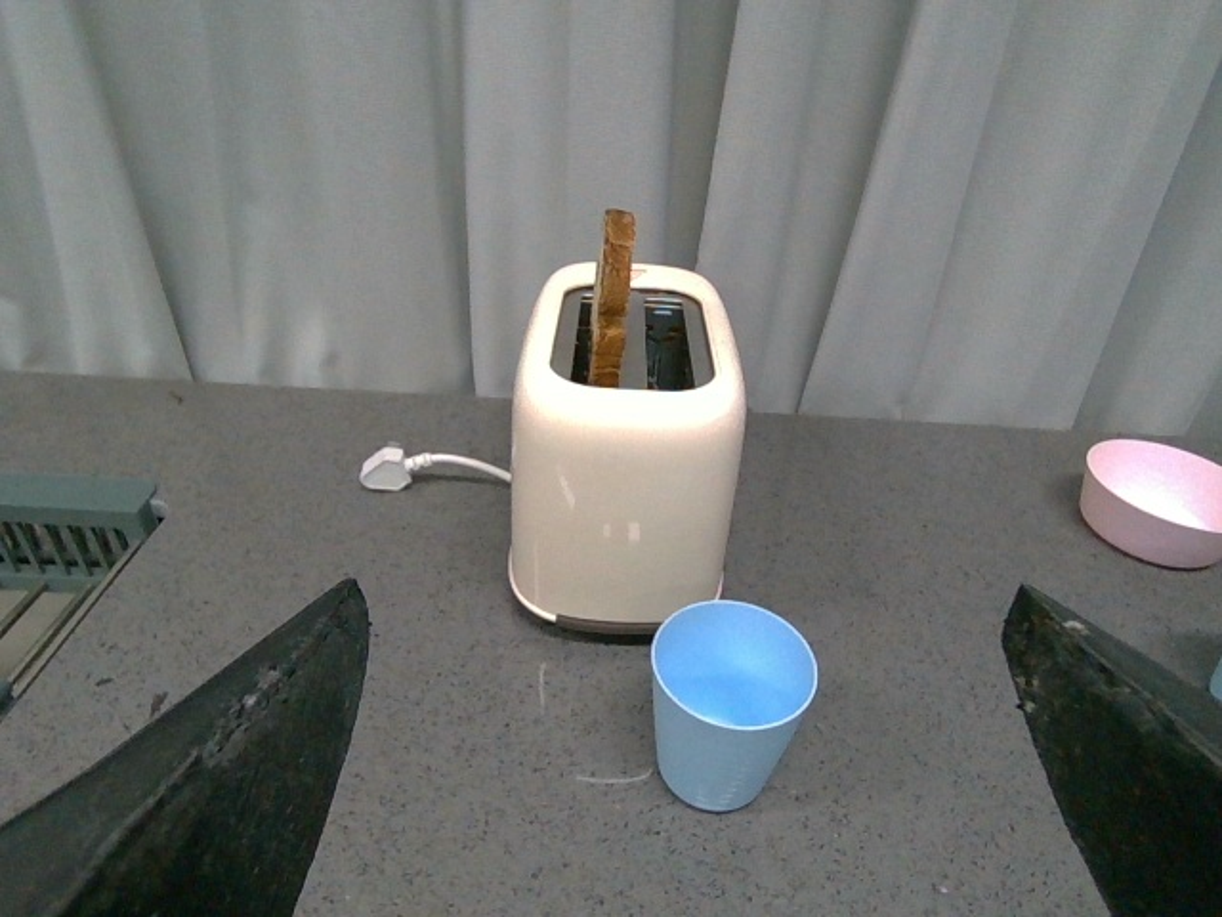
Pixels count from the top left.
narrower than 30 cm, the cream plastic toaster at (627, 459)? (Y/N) Y
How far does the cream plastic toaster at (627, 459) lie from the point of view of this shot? 39.3 cm
